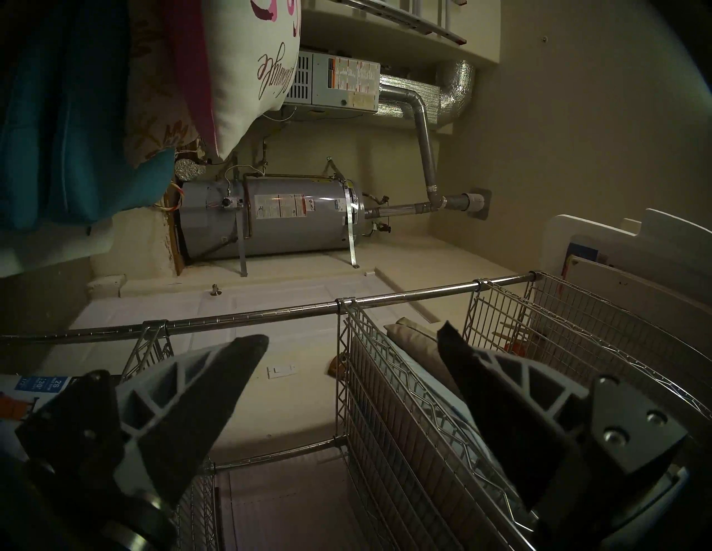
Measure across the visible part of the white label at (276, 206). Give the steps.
Real size ~ 39.5 cm
Endpoints: (254, 207), (306, 205)
Size in the image = sqrt((306 - 254)**2 + (207 - 205)**2) = 52 px
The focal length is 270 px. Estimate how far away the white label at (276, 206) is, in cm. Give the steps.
Depth = focal length * real size / size in the image = 270 * 39.5 / 52 = 205.1 cm
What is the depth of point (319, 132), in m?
2.398
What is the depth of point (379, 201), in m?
2.833
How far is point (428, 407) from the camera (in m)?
0.317
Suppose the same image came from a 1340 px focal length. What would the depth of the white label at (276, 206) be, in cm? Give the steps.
Depth = focal length * real size / size in the image = 1340 * 39.5 / 52 = 1017.9 cm
